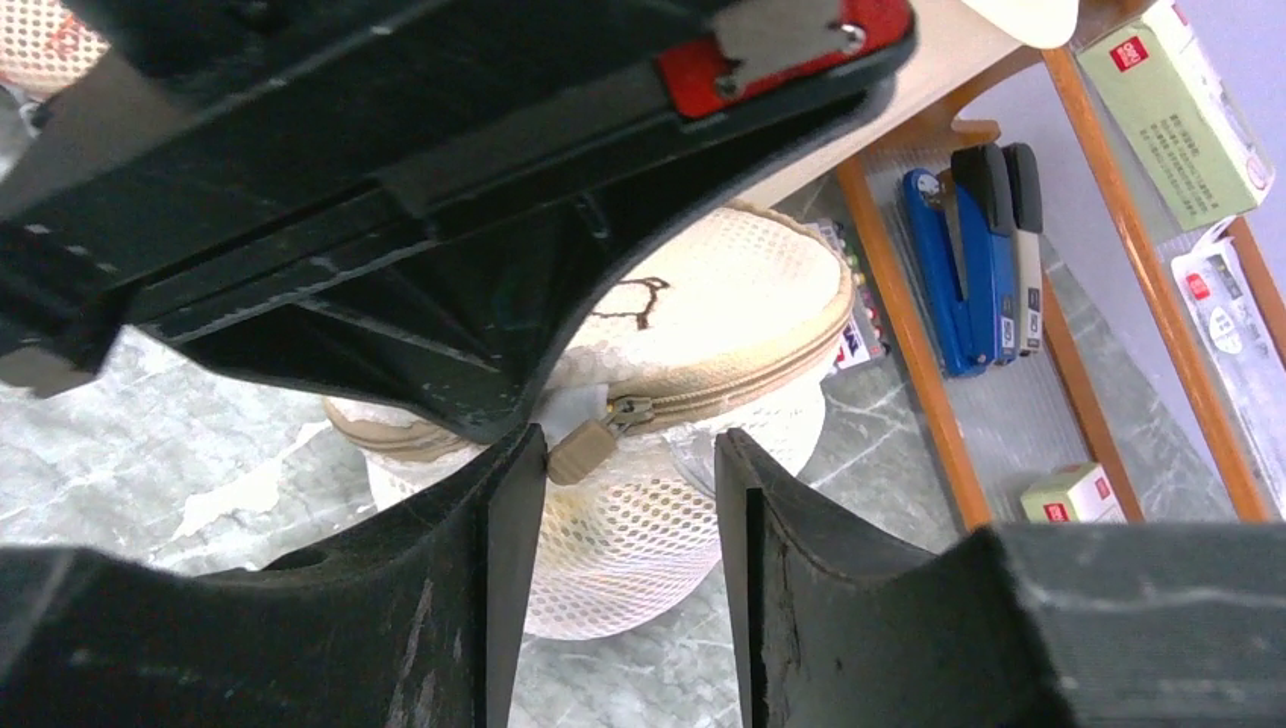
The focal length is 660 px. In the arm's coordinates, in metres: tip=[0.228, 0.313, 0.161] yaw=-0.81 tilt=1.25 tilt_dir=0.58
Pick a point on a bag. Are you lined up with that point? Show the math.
Bag: pixel (698, 357)
Going straight down, the gripper lands at: (624, 445)
Gap right in the picture: about 0.015 m
Gap up in the picture: about 0.022 m
Picture right, in the arm's axes = (cos(yaw), sin(yaw)) = (cos(-0.81), sin(-0.81)) = (0.689, -0.724)
Picture up, in the arm's axes = (-sin(yaw), cos(yaw)) = (0.724, 0.689)
Move = gap right * picture right + gap up * picture up = 0.015 * (0.689, -0.724) + 0.022 * (0.724, 0.689) = (0.026, 0.004) m
Goal = tip + move = (0.228, 0.313) + (0.026, 0.004) = (0.254, 0.317) m
Distance to move = sqrt(0.026^2 + 0.004^2) = 0.026 m
Lined up (within 0.02 m)? 0.026 >= 0.02, so no
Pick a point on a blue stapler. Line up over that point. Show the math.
Blue stapler: pixel (957, 200)
Going straight down, the gripper lands at: (624, 445)
Gap right in the picture: about 0.294 m
Gap up in the picture: about 0.216 m
Picture right, in the arm's axes = (cos(yaw), sin(yaw)) = (cos(-0.81), sin(-0.81)) = (0.689, -0.724)
Picture up, in the arm's axes = (-sin(yaw), cos(yaw)) = (0.724, 0.689)
Move = gap right * picture right + gap up * picture up = 0.294 * (0.689, -0.724) + 0.216 * (0.724, 0.689) = (0.359, -0.064) m
Goal = tip + move = (0.228, 0.313) + (0.359, -0.064) = (0.587, 0.249) m
Distance to move = sqrt(0.359^2 + (-0.064)^2) = 0.365 m
Lined up before moving (within 0.02 m)? 0.365 >= 0.02, so no
